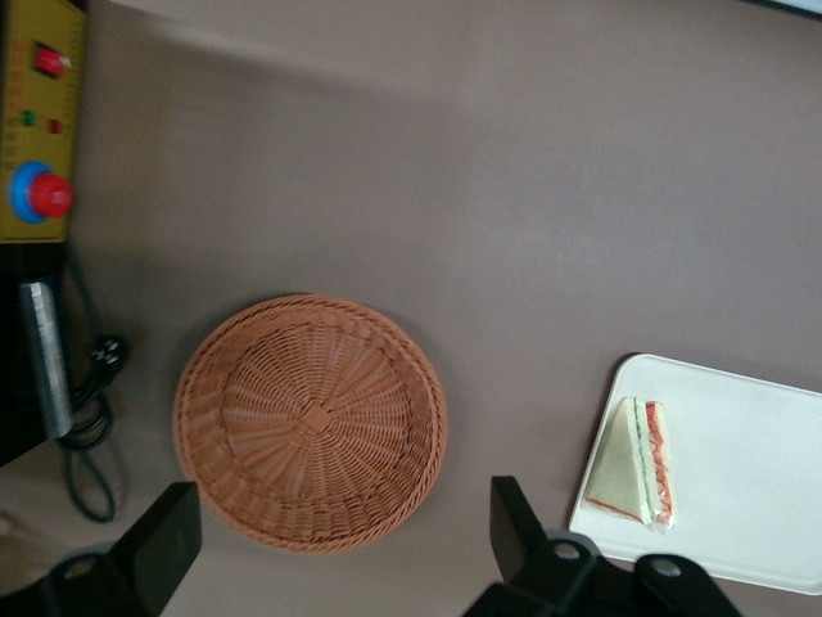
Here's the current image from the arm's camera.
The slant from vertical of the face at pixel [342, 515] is 49°.
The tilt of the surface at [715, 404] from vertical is 90°.
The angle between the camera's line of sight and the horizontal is 81°.
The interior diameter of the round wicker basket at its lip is 27.3 centimeters.
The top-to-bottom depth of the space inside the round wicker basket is 3.9 centimeters.
